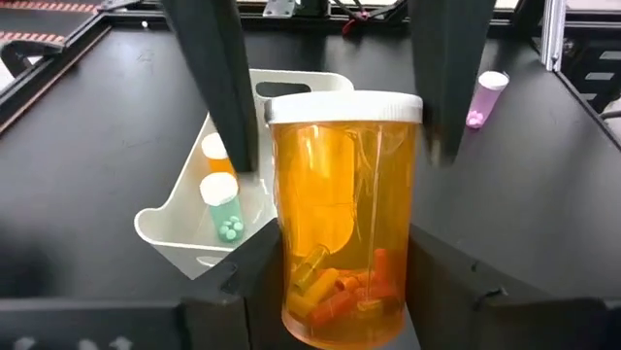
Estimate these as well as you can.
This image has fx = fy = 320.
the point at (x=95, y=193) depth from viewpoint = 311 millimetres
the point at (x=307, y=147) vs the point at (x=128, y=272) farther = The point at (x=128, y=272)
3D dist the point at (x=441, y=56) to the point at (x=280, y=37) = 494 millimetres
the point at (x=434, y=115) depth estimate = 83 millimetres
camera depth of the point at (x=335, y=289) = 84 millimetres
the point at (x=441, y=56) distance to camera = 77 millimetres
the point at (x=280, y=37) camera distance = 520 millimetres
